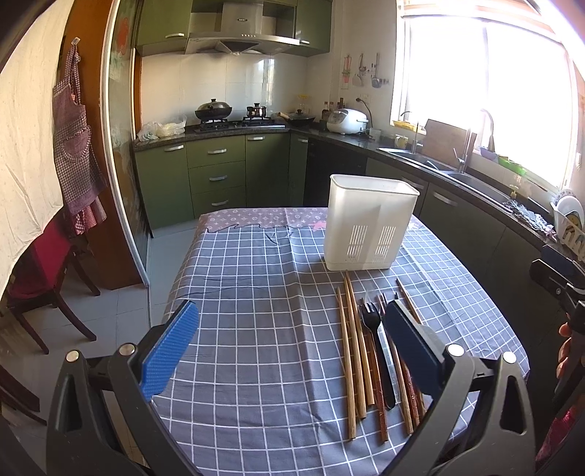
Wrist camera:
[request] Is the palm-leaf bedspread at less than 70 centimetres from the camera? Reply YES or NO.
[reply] Can't see any palm-leaf bedspread
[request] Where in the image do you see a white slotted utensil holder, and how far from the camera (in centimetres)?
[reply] 369,229, 34 centimetres
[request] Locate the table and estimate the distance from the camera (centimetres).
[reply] 256,278, 37 centimetres
